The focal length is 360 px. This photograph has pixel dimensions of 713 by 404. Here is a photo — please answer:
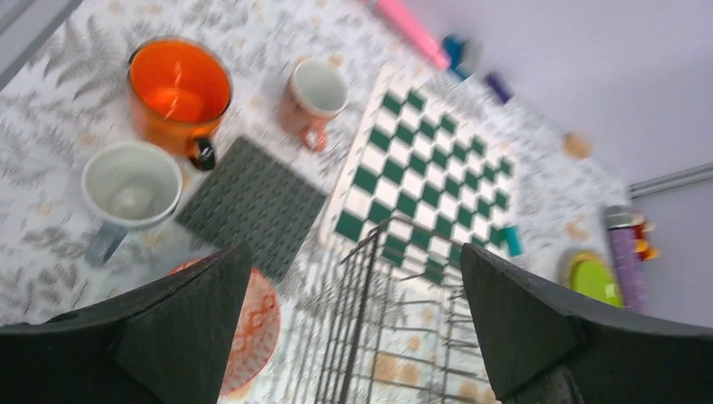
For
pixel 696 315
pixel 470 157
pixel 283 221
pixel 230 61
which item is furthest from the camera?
pixel 696 315

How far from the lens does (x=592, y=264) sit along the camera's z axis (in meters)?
0.694

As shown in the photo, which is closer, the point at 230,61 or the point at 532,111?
the point at 230,61

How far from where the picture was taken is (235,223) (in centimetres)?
39.3

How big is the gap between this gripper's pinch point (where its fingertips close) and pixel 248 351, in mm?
251

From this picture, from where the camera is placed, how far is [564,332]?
74mm

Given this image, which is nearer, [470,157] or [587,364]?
[587,364]

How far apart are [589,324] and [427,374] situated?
451 millimetres

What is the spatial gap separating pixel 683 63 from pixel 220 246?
793 millimetres

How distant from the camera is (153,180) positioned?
33.1cm

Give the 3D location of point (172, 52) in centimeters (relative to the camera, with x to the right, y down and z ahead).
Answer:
(-17.7, -14.6, 34.2)

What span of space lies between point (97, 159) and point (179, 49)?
5.30 inches

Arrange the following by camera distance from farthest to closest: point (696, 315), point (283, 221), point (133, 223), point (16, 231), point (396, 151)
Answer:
point (696, 315) → point (396, 151) → point (283, 221) → point (16, 231) → point (133, 223)

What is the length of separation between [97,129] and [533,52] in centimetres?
69.6

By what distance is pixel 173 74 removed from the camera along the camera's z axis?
1.214 ft

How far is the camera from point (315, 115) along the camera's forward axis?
0.395m

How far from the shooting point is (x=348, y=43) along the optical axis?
1.846 feet

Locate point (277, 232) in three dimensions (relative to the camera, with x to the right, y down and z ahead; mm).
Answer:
(-92, 31, 414)

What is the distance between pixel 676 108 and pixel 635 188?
28.3 cm

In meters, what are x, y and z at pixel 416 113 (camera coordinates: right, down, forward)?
(0.096, -0.153, 0.596)

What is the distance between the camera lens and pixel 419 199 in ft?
1.792

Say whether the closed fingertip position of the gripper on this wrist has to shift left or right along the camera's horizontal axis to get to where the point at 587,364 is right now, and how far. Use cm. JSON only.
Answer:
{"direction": "right", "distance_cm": 4.5}

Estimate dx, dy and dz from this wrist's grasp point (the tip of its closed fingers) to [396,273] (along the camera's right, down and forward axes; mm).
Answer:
(54, 72, 340)

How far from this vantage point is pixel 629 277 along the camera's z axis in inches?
29.40

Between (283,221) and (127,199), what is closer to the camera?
(127,199)

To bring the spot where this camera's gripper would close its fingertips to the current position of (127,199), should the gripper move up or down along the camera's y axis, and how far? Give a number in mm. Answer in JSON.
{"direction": "up", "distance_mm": 25}

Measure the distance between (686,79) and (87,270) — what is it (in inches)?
36.71
